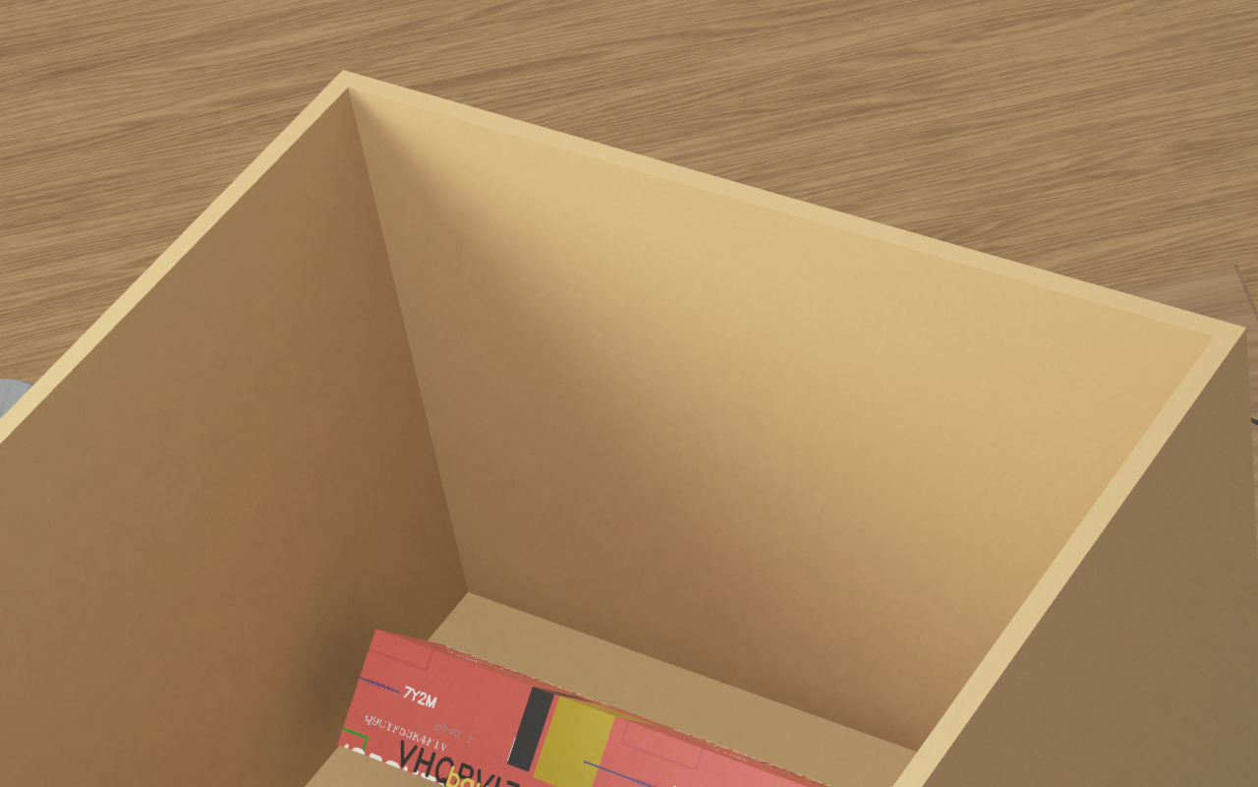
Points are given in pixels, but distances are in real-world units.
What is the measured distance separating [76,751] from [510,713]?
0.452ft

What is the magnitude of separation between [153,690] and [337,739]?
0.11 meters

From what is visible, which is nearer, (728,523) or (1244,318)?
(728,523)

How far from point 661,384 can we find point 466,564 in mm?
152

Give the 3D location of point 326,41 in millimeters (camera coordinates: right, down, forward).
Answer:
(-228, -265, 2987)

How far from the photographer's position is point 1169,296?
4.607ft

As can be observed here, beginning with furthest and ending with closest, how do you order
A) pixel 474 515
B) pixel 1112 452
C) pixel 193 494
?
pixel 474 515 > pixel 193 494 > pixel 1112 452

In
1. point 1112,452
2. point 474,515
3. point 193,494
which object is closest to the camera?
point 1112,452

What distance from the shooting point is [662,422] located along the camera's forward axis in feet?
4.00

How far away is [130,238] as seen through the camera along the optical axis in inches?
112.01

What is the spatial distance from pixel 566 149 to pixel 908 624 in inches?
7.30

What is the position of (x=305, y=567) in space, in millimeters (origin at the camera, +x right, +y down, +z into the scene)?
(-102, 55, 1248)

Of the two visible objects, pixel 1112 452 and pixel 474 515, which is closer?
pixel 1112 452

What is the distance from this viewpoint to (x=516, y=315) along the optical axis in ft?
4.01

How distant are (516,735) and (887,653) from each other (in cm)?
11.8

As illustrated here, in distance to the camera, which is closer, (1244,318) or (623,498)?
(623,498)

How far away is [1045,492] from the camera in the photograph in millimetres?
1140

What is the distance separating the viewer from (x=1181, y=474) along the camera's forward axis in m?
1.05

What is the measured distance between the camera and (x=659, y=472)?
4.054ft

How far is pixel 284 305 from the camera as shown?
3.931 feet

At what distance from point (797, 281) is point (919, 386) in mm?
46

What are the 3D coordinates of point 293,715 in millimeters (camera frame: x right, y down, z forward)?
(-107, 103, 1266)

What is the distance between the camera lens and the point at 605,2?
2974 millimetres
